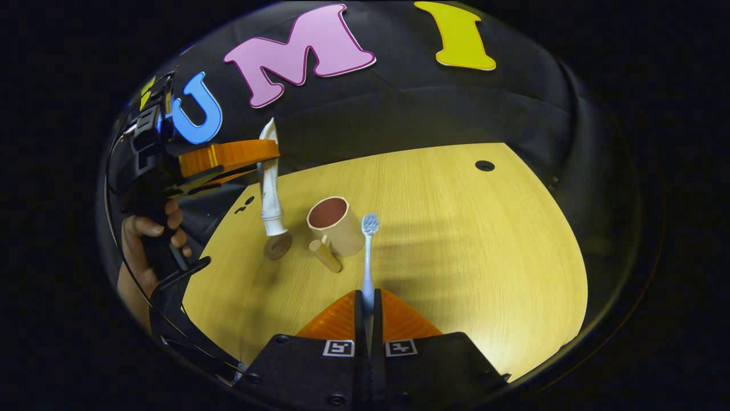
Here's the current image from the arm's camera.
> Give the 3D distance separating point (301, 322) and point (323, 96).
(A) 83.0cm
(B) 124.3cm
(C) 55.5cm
C
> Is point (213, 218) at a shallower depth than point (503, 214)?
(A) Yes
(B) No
B
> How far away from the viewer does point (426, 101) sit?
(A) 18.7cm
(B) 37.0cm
B
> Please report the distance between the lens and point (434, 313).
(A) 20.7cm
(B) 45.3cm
A
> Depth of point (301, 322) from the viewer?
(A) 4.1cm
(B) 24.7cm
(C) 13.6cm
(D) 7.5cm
B
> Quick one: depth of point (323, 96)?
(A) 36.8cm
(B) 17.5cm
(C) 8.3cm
A
